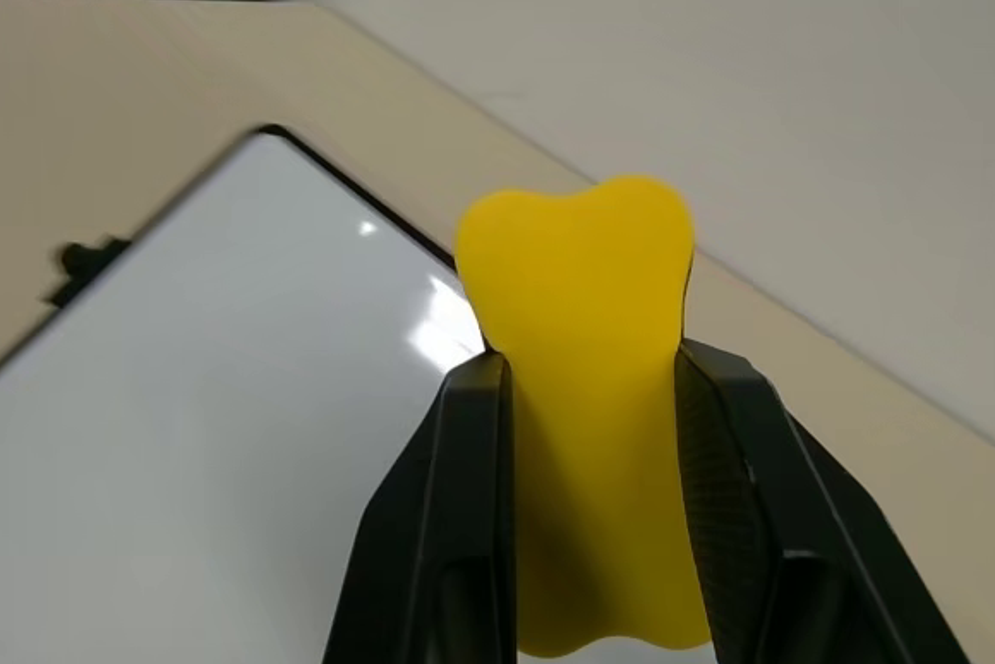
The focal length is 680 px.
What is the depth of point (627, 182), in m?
0.109
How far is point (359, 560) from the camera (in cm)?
6.2
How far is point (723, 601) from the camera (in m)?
0.076
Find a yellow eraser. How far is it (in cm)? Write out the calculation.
Pixel: (573, 278)
Edges: (571, 196), (599, 637)
Size in the image = sqrt((599 - 571)^2 + (637 - 196)^2) = 442 px
True size: about 6.6 cm
Distance = focal length * true size / size in the image = 680 * 6.6 / 442 = 10.2 cm
